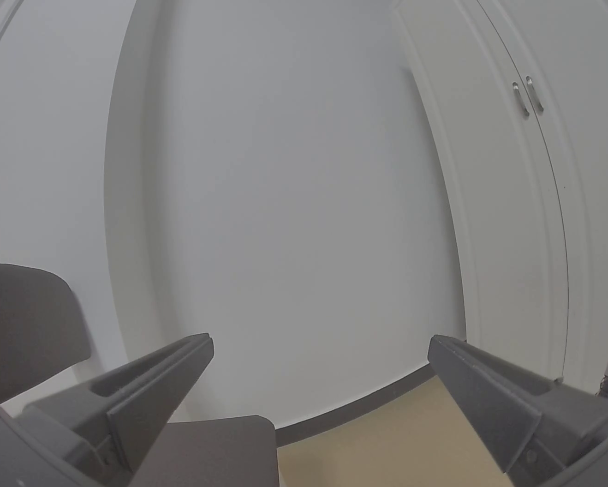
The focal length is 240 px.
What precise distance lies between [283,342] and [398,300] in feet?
1.658

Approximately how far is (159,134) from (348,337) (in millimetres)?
1015

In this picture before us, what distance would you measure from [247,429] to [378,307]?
0.687 metres

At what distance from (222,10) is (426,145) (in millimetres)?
1209

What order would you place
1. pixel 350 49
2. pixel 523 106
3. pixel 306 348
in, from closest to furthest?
pixel 523 106 < pixel 306 348 < pixel 350 49

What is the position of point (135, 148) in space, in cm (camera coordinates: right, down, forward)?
(-53.9, -28.8, 63.1)

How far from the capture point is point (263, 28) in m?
0.834

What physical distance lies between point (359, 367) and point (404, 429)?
309mm

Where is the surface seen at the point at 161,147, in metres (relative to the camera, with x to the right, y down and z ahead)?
(-0.498, -0.321, 0.717)

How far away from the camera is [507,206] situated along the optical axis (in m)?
0.577

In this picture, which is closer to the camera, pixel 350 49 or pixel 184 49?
pixel 184 49

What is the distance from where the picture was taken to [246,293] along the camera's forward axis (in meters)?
0.785

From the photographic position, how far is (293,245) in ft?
2.754

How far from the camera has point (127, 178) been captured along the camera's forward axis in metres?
0.570

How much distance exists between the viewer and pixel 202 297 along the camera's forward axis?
74.4 cm

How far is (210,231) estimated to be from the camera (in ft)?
2.493

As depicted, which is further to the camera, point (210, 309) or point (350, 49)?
point (350, 49)

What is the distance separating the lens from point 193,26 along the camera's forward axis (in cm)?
74.1

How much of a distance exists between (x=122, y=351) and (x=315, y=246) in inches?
25.80

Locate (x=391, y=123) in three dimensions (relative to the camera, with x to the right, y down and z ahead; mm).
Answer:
(415, -568, 1000)

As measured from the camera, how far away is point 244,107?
2.637 ft

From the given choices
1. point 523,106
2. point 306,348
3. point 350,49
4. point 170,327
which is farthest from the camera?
point 350,49

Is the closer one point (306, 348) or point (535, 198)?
point (535, 198)
